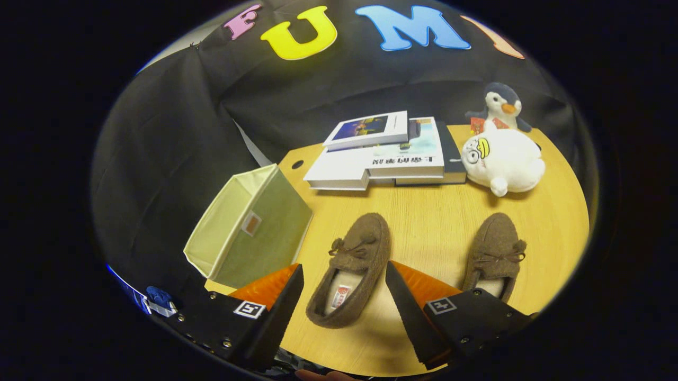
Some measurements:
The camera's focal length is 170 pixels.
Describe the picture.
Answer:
A fisheye view shows a gripper over a wooden table with a pair of brown shoes, a fabric bin, stacked books and two plush toys, in front of a black cloth with colourful letters.
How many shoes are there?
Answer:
Two.
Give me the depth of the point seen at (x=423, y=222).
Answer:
29.8 cm
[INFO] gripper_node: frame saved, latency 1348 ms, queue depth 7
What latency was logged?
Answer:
1348 ms
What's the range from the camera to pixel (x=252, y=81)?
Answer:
57.5 cm
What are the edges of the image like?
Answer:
Dark, with a round fisheye vignette.
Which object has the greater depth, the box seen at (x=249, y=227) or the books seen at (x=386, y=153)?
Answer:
the books
